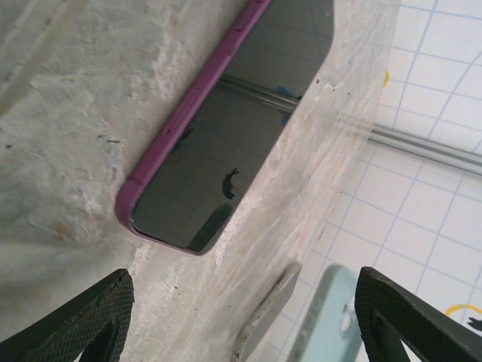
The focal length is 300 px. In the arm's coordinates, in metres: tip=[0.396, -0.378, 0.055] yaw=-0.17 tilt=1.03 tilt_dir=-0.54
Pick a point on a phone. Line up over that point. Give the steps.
Phone: pixel (188, 184)
Spot straight below the gripper: (159, 232)
Error right in the image: about 0.019 m
Error up in the image: about 0.009 m
Image right, in the arm's axes = (cos(yaw), sin(yaw)) = (cos(-0.17), sin(-0.17)) = (0.986, -0.169)
Image up, in the arm's axes = (-sin(yaw), cos(yaw)) = (0.169, 0.986)
Move = error right * image right + error up * image up = 0.019 * (0.986, -0.169) + 0.009 * (0.169, 0.986) = (0.020, 0.006) m
Target = tip + move = (0.396, -0.378) + (0.020, 0.006) = (0.416, -0.372) m
Length of the move = sqrt(0.020^2 + 0.006^2) = 0.021 m
Lined up before the move (within 0.02 m)? 0.021 >= 0.02, so no
